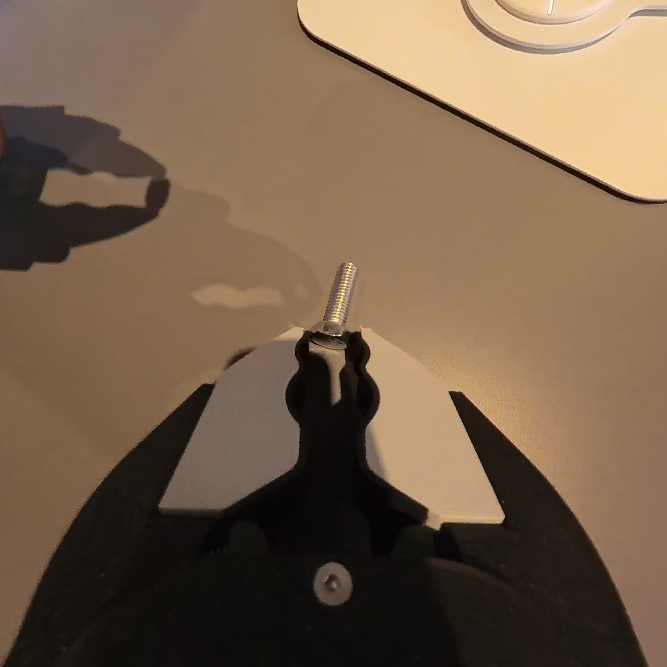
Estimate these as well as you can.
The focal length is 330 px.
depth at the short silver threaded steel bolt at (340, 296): 0.146 m
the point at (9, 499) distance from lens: 0.141 m
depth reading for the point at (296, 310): 0.153 m
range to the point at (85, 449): 0.144 m
